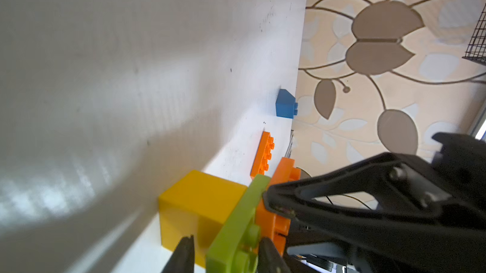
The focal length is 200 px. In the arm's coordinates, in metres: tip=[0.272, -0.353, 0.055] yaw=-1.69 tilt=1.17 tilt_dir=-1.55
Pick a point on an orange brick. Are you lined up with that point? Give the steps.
Orange brick: at (271, 222)
Going straight down, the gripper lands at: (176, 228)
Gap right in the image: about 0.011 m
Gap up in the image: about 0.010 m
Image right, in the arm's axes = (cos(yaw), sin(yaw)) = (cos(-1.69), sin(-1.69)) = (-0.119, -0.993)
Image up, in the arm's axes = (-sin(yaw), cos(yaw)) = (0.993, -0.119)
Move = gap right * image right + gap up * image up = 0.011 * (-0.119, -0.993) + 0.010 * (0.993, -0.119) = (0.009, -0.012) m
New position = tip + move = (0.272, -0.353) + (0.009, -0.012) = (0.281, -0.365) m
Length of the move = sqrt(0.009^2 + (-0.012)^2) = 0.015 m
Lined up (within 0.02 m)? 0.015 < 0.02, so yes
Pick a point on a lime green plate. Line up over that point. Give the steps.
Lime green plate: at (236, 228)
Going straight down, the gripper lands at: (176, 228)
Gap right in the image: about -0.005 m (as if seen from straight overhead; perspective puts the point's pixel right of the landing spot)
Gap up in the image: about 0.017 m
Image right, in the arm's axes = (cos(yaw), sin(yaw)) = (cos(-1.69), sin(-1.69)) = (-0.119, -0.993)
Image up, in the arm's axes = (-sin(yaw), cos(yaw)) = (0.993, -0.119)
Move = gap right * image right + gap up * image up = -0.005 * (-0.119, -0.993) + 0.017 * (0.993, -0.119) = (0.017, 0.003) m
New position = tip + move = (0.272, -0.353) + (0.017, 0.003) = (0.289, -0.350) m
Length of the move = sqrt(0.017^2 + 0.003^2) = 0.017 m
Lined up to begin with (within 0.02 m)? 0.017 < 0.02, so yes
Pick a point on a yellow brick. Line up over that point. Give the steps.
Yellow brick: at (198, 203)
Going straight down, the gripper lands at: (176, 228)
Gap right in the image: about 0.002 m
Gap up in the image: about 0.016 m
Image right, in the arm's axes = (cos(yaw), sin(yaw)) = (cos(-1.69), sin(-1.69)) = (-0.119, -0.993)
Image up, in the arm's axes = (-sin(yaw), cos(yaw)) = (0.993, -0.119)
Move = gap right * image right + gap up * image up = 0.002 * (-0.119, -0.993) + 0.016 * (0.993, -0.119) = (0.016, -0.004) m
New position = tip + move = (0.272, -0.353) + (0.016, -0.004) = (0.288, -0.357) m
Length of the move = sqrt(0.016^2 + (-0.004)^2) = 0.016 m
Lined up to begin with (within 0.02 m)? 0.016 < 0.02, so yes
